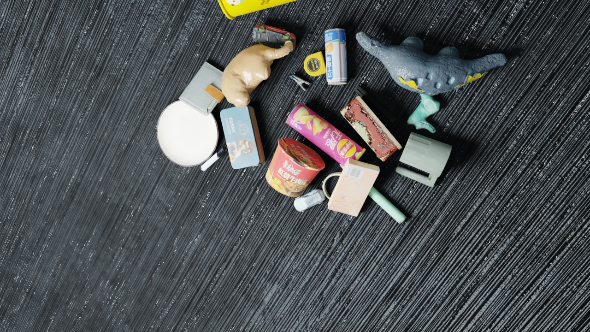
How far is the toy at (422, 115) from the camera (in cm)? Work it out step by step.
Endpoints: (426, 94), (417, 129)
True size ≈ 9.0 cm
Size in pixels = √((426 − 417)² + (129 − 94)²) = 36 px
Focal length ≈ 420 px
Distance from the camera = focal length × true size / size in pixels = 420 × 9.0 / 36 = 105.0 cm
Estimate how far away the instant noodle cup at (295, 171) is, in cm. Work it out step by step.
Endpoints: (305, 145), (281, 193)
True size ≈ 14.3 cm
Size in pixels = √((305 − 281)² + (193 − 145)²) = 54 px
Distance from the camera = focal length × true size / size in pixels = 420 × 14.3 / 54 = 111.2 cm
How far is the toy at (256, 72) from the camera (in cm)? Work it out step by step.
Endpoints: (289, 40), (235, 106)
True size ≈ 22.1 cm
Size in pixels = √((289 − 235)² + (106 − 40)²) = 85 px
Distance from the camera = focal length × true size / size in pixels = 420 × 22.1 / 85 = 109.2 cm
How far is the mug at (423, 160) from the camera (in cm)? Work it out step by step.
Endpoints: (433, 139), (416, 181)
True size ≈ 11.3 cm
Size in pixels = √((433 − 416)² + (181 − 139)²) = 45 px
Distance from the camera = focal length × true size / size in pixels = 420 × 11.3 / 45 = 105.5 cm
